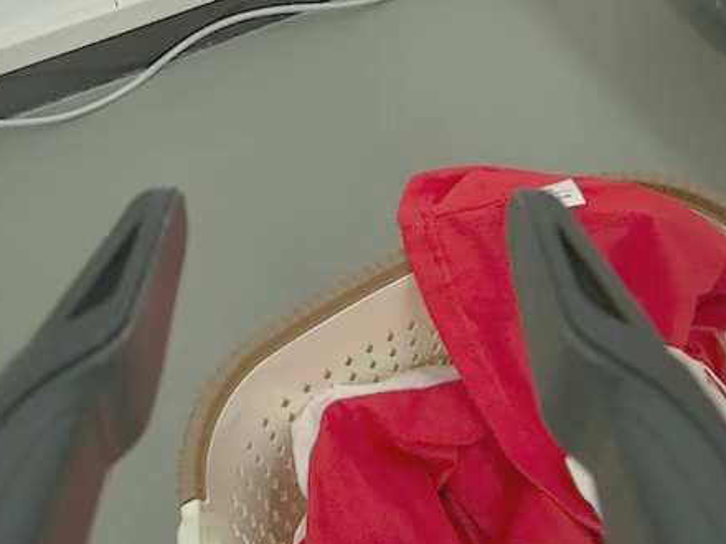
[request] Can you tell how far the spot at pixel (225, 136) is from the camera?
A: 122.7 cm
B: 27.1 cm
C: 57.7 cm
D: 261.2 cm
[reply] C: 57.7 cm
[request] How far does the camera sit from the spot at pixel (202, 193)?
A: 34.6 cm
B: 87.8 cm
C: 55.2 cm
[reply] C: 55.2 cm
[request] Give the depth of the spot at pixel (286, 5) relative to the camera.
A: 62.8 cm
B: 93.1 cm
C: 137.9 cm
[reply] A: 62.8 cm
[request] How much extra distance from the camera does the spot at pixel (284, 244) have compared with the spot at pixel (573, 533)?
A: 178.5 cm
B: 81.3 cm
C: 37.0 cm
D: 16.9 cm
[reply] D: 16.9 cm
